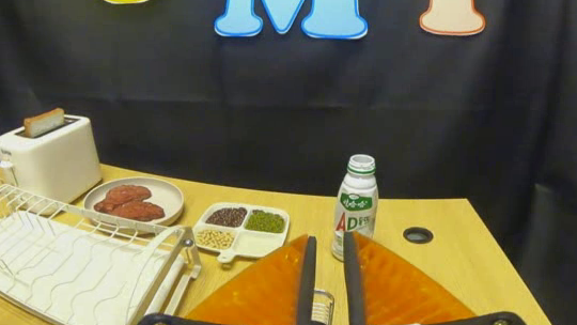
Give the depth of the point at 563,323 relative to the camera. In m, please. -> about 0.611 m
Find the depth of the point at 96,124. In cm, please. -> about 86.4 cm
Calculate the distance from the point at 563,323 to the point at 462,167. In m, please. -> about 0.607 m
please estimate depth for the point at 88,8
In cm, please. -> about 73.2 cm
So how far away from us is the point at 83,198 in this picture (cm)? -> about 65.2 cm
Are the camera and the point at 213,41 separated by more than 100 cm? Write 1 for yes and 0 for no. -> 0
